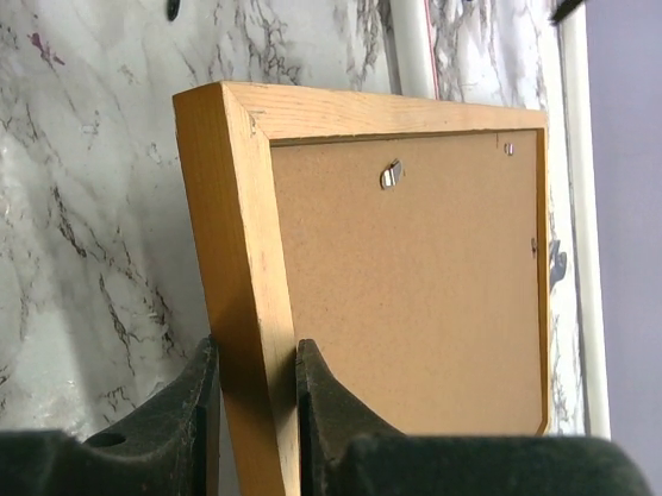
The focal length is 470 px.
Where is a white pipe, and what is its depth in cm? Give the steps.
Pixel: (417, 74)
Opposite edges: (396, 51), (431, 47)
Span in the image = √((431 − 396)² + (51 − 47)²) = 35 px
Physical span ≈ 2.4 cm
Distance = focal length × physical span / span in the image = 470 × 2.4 / 35 = 32.2 cm
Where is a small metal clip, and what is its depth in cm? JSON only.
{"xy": [391, 177], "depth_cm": 20.7}
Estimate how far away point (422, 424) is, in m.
0.246
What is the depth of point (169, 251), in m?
0.224
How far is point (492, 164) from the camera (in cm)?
32.9
